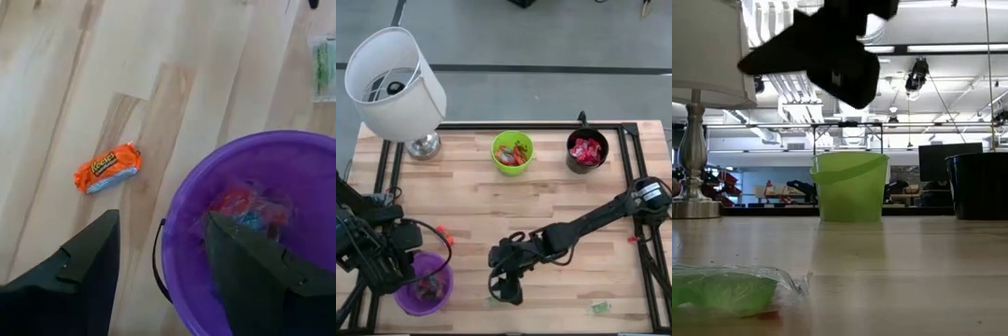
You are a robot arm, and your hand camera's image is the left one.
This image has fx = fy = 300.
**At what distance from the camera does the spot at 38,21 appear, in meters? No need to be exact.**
Approx. 0.36 m

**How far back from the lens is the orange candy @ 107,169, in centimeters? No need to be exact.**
Approx. 33 cm

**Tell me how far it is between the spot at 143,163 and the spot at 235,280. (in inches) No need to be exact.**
Approx. 11 in

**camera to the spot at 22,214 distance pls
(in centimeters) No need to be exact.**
Approx. 34 cm

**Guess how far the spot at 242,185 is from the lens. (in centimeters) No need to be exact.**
Approx. 30 cm

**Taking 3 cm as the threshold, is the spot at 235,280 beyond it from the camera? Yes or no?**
Yes

